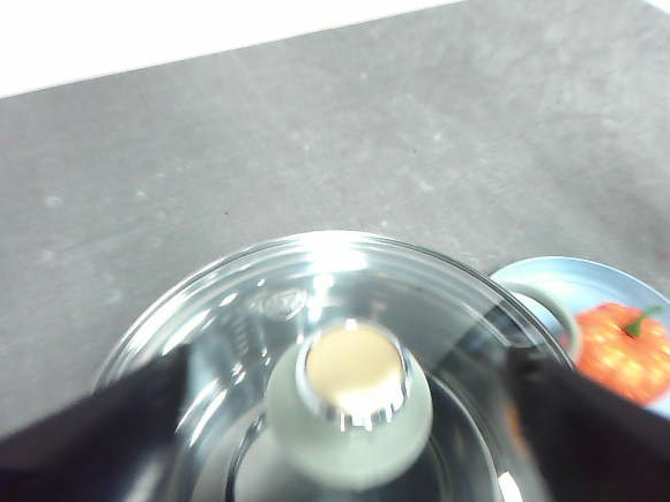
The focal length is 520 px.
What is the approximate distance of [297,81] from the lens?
66.8 centimetres

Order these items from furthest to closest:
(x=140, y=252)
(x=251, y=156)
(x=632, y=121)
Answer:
(x=632, y=121), (x=251, y=156), (x=140, y=252)

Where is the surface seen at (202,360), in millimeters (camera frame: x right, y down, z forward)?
(-74, 62, 298)

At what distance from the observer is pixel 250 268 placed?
301mm

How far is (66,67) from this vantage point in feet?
2.049

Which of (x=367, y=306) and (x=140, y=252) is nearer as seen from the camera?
(x=367, y=306)

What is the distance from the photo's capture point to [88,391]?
0.392 meters

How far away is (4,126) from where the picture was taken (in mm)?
587

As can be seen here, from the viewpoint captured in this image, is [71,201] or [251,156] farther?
[251,156]

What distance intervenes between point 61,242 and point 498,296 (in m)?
0.389

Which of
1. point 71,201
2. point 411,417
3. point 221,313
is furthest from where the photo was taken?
point 71,201

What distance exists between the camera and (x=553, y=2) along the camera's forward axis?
2.786 feet

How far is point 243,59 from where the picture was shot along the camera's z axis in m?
0.695

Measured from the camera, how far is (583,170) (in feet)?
1.912

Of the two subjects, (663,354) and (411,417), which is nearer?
(411,417)

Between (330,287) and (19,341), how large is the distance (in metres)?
0.268

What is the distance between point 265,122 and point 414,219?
0.711 feet

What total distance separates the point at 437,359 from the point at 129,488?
241 mm

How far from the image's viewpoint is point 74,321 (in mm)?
430

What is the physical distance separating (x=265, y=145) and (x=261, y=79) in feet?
0.429

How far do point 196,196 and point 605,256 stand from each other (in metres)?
0.405

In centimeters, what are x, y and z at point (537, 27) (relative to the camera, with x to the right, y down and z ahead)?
(30.7, -34.0, 79.1)

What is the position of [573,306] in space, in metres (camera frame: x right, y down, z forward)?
(0.209, 0.049, 0.456)
